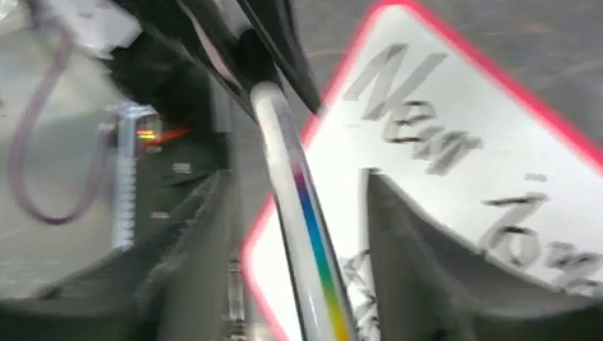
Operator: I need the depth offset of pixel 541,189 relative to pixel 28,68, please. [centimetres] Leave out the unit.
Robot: -48.5
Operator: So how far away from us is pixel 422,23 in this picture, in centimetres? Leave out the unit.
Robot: 33.6
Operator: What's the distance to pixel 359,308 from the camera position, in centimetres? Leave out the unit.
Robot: 38.7
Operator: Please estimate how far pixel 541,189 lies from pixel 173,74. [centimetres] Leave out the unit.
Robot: 38.5
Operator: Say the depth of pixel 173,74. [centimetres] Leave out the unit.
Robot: 55.4
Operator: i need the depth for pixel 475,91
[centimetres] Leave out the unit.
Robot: 31.0
